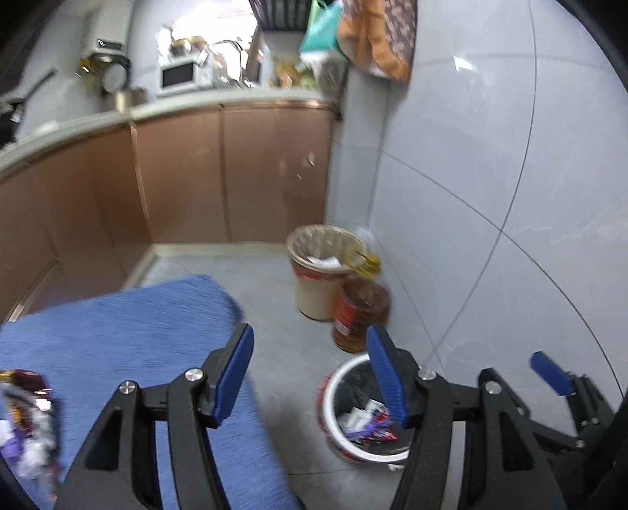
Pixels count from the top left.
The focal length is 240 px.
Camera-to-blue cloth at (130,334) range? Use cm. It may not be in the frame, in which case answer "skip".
25.3
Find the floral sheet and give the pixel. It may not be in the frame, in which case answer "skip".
skip
